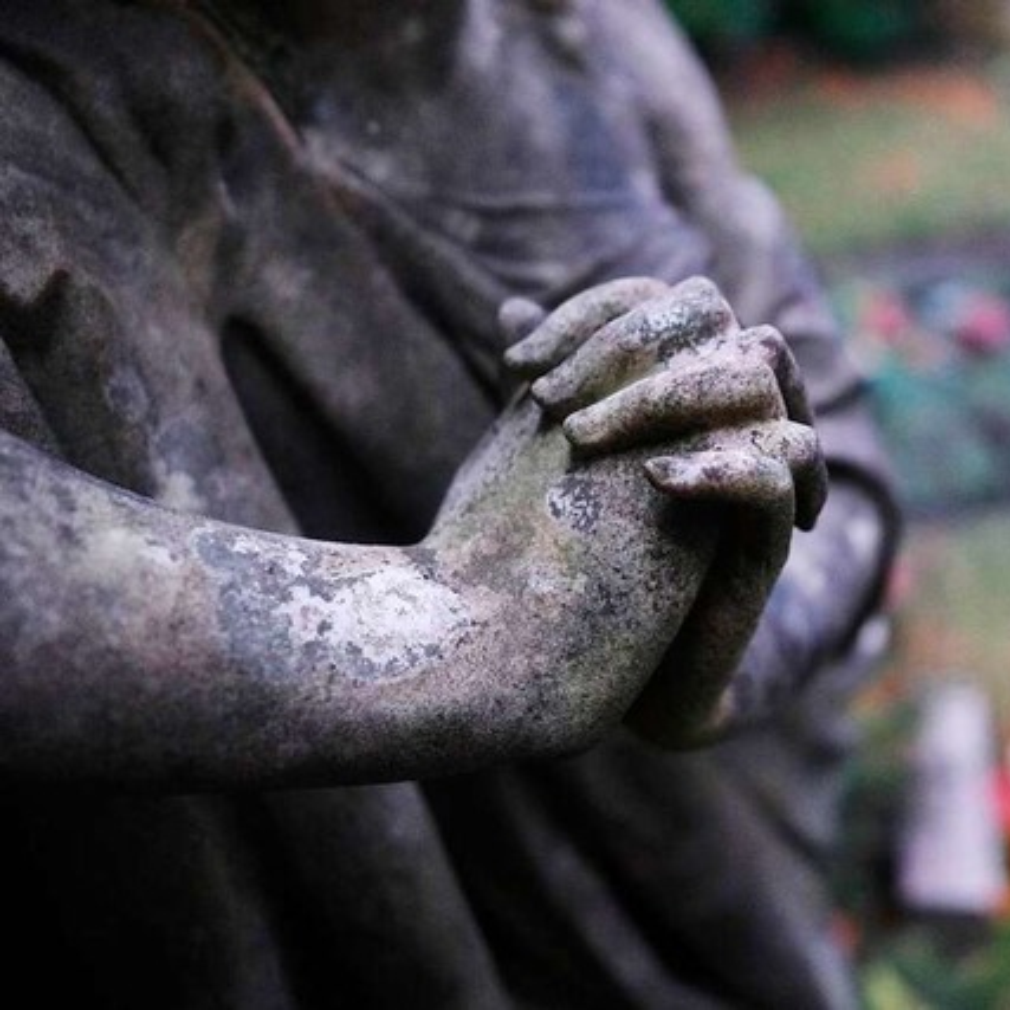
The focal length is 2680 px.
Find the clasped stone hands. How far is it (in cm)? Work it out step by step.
Position in the image: (694, 452)
Opposite edges: (632, 282), (727, 717)
Size in the image = sqrt((727 - 632)^2 + (717 - 282)^2) = 445 px
Physical size: about 17.0 cm
Depth = focal length * physical size / size in the image = 2680 * 17.0 / 445 = 102.4 cm
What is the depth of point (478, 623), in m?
0.99
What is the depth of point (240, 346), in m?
1.13
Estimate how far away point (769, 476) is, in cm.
98.3
